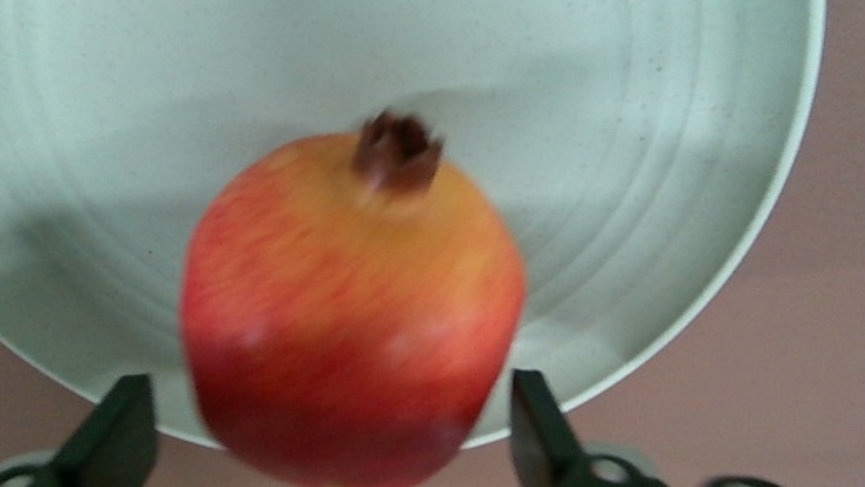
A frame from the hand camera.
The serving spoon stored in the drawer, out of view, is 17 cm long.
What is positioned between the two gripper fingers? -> A red and yellow pomegranate.
Find the true width of the red fruit @ column 354, row 314. -> 7.9 centimeters wide.
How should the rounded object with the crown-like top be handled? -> Grasp it gently around its widest part, avoiding the brittle crown.
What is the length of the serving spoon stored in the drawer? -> 17 cm.
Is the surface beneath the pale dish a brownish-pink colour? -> Yes, it is brownish-pink.
